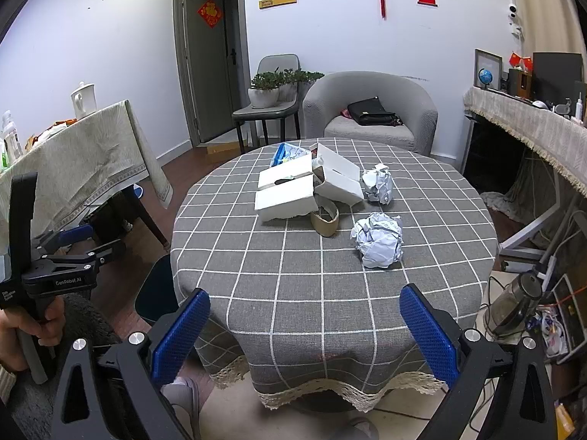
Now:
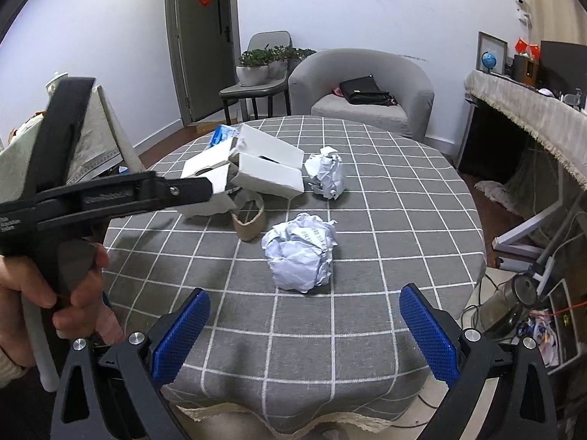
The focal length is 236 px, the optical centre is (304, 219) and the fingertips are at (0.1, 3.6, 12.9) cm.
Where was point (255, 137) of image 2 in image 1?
[328, 154]
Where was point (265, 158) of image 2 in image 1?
[336, 172]
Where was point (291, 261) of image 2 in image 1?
[378, 243]
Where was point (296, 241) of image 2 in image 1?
[379, 229]
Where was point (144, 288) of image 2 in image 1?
[239, 279]
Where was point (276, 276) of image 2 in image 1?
[365, 257]
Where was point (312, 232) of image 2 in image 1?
[389, 223]
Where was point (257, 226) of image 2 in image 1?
[335, 224]
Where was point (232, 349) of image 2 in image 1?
[342, 314]
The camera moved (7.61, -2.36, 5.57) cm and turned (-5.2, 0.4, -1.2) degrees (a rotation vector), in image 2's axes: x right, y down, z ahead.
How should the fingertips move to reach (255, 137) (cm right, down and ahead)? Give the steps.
Match in image 1: (328, 154)
Lens distortion: small
Corrected for the turn = (328, 154) rotated by (5.2, -0.4, 1.2) degrees = (329, 131)
Shift in x = 329 − 255 = 74 px
Pixels from centre = 329 − 304 = 25 px
Depth = (focal length × move right − pixels from centre × move ahead) / shift = (236 × 7.61 − 25 × 5.57) / 74 = (1795.96 − 139.25) / 74 = 1656.71 / 74 = 22.4 cm
Right of the camera ≈ -4.9 cm
Down from the camera ≈ -8.2 cm
From the fingertips = (right, down, depth) − fingertips = (-4.9, -8.2, 22.4) − (0.1, 3.6, 12.9) = (-5.0, -11.8, 9.5) cm
Would closing now pinch that exact spot? no
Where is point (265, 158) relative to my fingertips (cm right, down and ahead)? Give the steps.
Match in image 1: (336, 172)
Lens distortion: small
Corrected for the turn = (336, 172) rotated by (5.2, -0.4, 1.2) degrees = (336, 150)
Shift in x = 336 − 265 = 71 px
Pixels from centre = 336 − 304 = 32 px
Depth = (focal length × move right − pixels from centre × move ahead) / shift = (236 × 7.61 − 32 × 5.57) / 71 = (1795.96 − 178.24) / 71 = 1617.72 / 71 = 22.8 cm
Right of the camera ≈ -3.9 cm
Down from the camera ≈ -6.0 cm
From the fingertips = (right, down, depth) − fingertips = (-3.9, -6.0, 22.8) − (0.1, 3.6, 12.9) = (-4.0, -9.6, 9.9) cm
Would closing now pinch that exact spot? no
